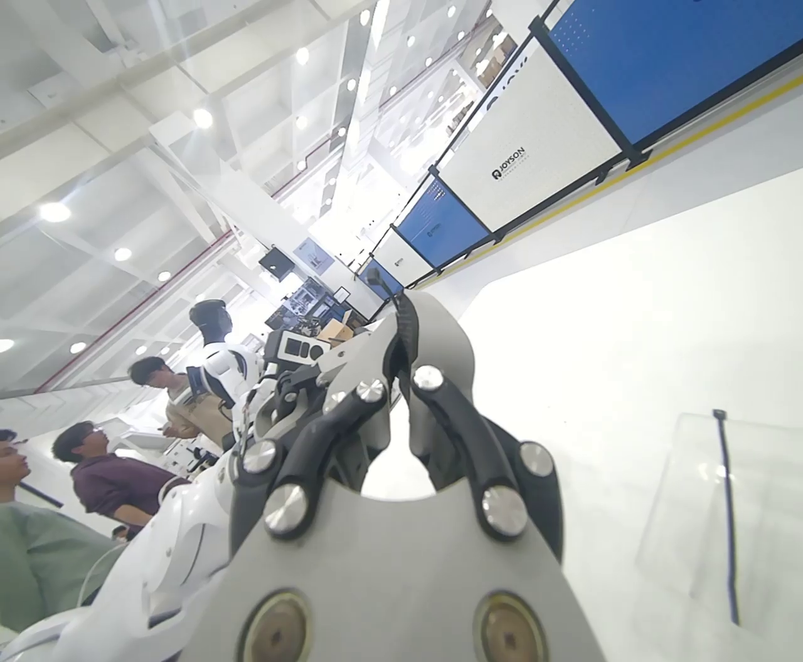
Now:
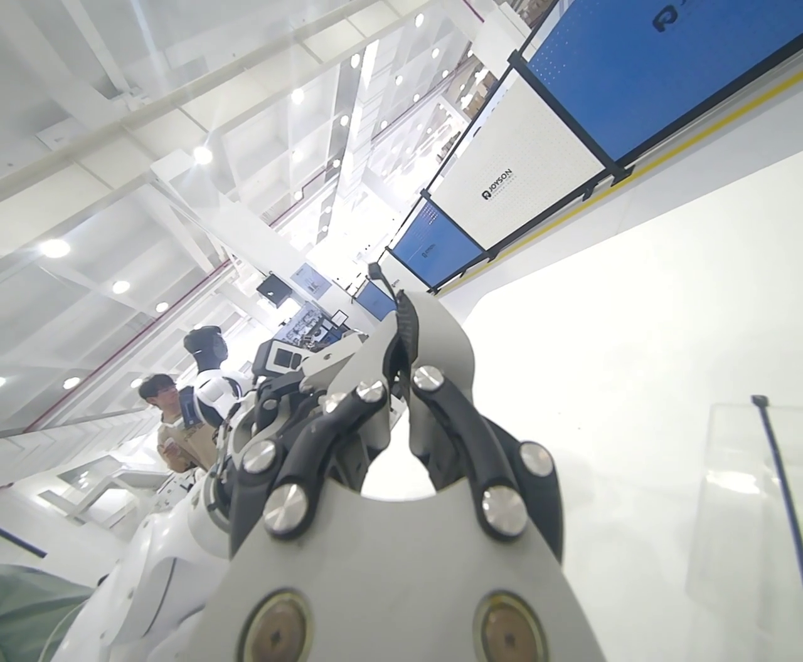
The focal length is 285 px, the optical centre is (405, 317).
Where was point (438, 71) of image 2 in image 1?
[454, 32]
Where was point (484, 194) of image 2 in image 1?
[494, 173]
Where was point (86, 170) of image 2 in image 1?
[83, 130]
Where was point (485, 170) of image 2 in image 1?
[497, 147]
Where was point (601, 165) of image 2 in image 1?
[617, 148]
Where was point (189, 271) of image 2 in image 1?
[190, 240]
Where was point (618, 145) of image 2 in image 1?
[637, 128]
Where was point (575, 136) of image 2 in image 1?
[593, 115]
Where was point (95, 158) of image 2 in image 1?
[92, 118]
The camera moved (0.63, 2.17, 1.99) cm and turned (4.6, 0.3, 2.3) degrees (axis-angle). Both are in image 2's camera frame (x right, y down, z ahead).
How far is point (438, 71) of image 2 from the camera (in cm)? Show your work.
Match in image 1: (454, 32)
Lens distortion: small
With the camera's turn undone = (454, 32) rotated by (-4.6, -0.3, -2.3) degrees = (439, 73)
Shift in y = 73 - 71 = 2 px, too small to triangulate
Depth by eye ≈ 720.9 cm
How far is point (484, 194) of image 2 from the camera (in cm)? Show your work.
Match in image 1: (494, 173)
Lens distortion: small
With the camera's turn undone = (494, 173) rotated by (-4.6, -0.3, -2.3) degrees = (484, 198)
Shift in y = 198 - 194 = 4 px, too small to triangulate
Depth by eye ≈ 264.1 cm
